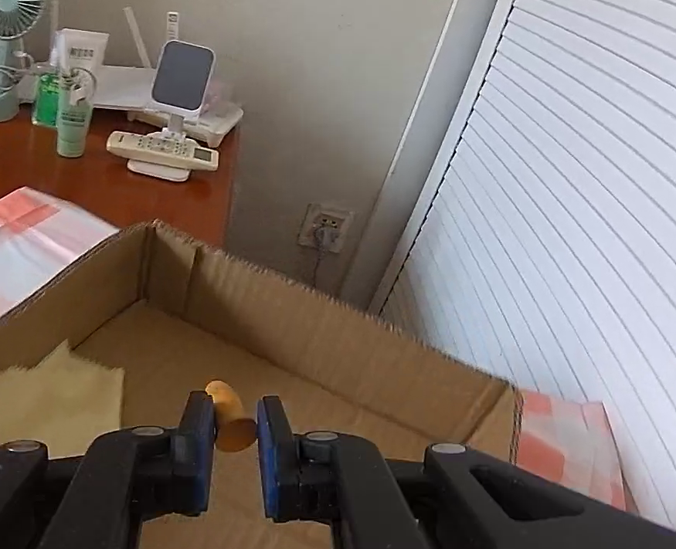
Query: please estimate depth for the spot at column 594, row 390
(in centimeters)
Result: About 47.7 cm.
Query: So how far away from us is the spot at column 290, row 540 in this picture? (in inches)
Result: About 10.2 in.
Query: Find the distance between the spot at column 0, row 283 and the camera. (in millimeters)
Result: About 341 mm.
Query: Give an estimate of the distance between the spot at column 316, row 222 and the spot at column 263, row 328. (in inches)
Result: About 26.8 in.
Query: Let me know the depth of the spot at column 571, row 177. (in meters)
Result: About 0.578 m.
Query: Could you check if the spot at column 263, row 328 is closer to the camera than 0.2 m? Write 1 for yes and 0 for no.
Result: 0
